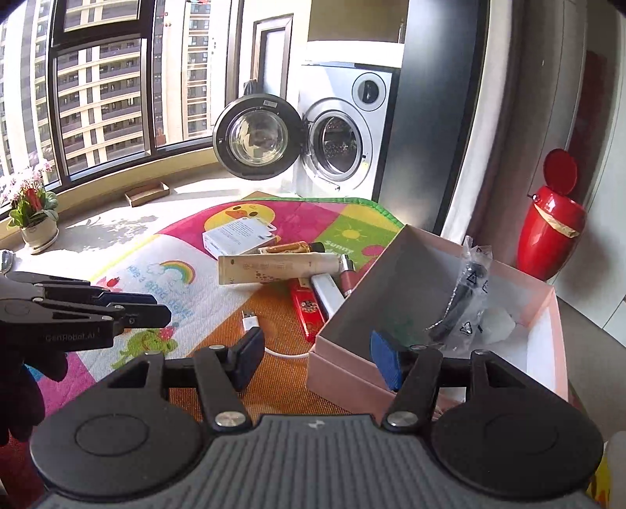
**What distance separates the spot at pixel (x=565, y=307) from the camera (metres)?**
1.13m

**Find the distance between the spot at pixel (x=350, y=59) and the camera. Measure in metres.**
1.15m

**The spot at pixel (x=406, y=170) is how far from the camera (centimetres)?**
119cm

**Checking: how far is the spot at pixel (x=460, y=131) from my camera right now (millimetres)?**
939mm

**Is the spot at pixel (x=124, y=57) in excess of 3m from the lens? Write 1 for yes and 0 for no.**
0

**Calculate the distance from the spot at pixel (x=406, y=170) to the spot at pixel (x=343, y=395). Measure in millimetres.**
1178mm

